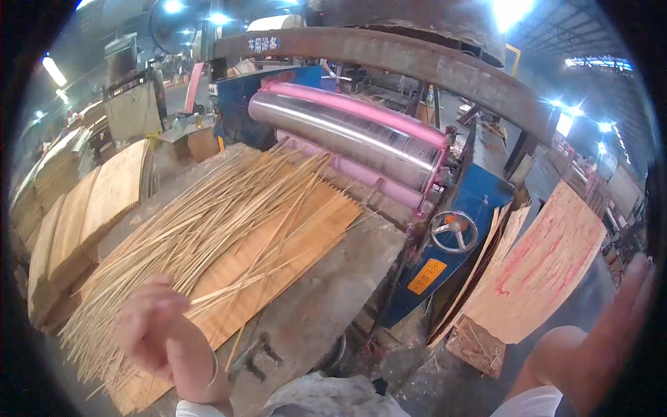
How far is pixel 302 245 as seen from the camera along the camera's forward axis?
0.730 m

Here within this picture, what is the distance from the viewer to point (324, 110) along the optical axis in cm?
102.4

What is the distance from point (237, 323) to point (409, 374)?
1342mm

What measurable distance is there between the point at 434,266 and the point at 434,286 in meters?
0.177

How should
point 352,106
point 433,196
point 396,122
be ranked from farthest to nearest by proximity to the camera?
1. point 433,196
2. point 352,106
3. point 396,122

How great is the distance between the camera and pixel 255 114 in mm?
1245

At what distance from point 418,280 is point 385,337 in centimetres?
70.6

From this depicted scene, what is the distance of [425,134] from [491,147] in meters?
0.300

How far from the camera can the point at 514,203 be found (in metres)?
0.571

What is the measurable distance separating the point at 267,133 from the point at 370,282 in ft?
4.468

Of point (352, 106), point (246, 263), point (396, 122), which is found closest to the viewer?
point (246, 263)

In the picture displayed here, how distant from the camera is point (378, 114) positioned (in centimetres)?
92.3

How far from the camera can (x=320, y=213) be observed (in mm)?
823

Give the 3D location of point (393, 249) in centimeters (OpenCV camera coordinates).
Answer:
(22.7, 15.9, 81.8)

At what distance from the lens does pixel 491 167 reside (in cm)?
53.6

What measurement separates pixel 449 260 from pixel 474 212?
0.293 m

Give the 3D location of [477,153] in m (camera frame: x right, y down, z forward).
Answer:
(0.474, -0.187, 0.584)

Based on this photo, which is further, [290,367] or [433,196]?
[433,196]

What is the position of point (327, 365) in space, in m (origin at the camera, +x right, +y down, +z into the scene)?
(-0.030, 0.574, 0.633)

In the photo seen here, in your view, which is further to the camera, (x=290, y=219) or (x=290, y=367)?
(x=290, y=219)

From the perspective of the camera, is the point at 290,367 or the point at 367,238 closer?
the point at 290,367

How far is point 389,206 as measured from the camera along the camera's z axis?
1450 mm

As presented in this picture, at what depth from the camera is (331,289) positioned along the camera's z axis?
68.3 cm
